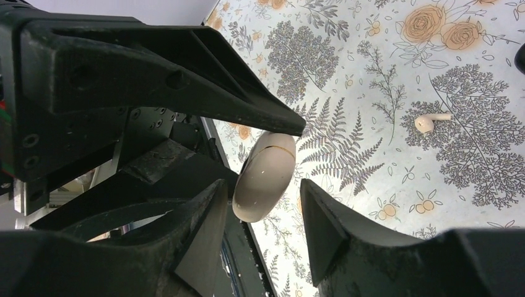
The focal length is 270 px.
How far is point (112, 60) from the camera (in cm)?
8.4
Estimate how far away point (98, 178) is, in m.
0.15
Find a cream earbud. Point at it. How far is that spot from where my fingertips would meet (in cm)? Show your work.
Where the fingertips would meet: pixel (263, 184), depth ≈ 14.9 cm
Cream earbud: pixel (269, 167), depth ≈ 13.1 cm
Ahead = object depth - fingertip depth = 13.1 - 14.9 = -1.8 cm
Right of the fingertips ≈ 0.3 cm
Down from the fingertips ≈ -1.1 cm
Straight-line distance = √(ahead² + right² + down²) = √((-1.8)² + 0.3² + (-1.1)²) = 2.1 cm
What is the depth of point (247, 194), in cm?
13.5
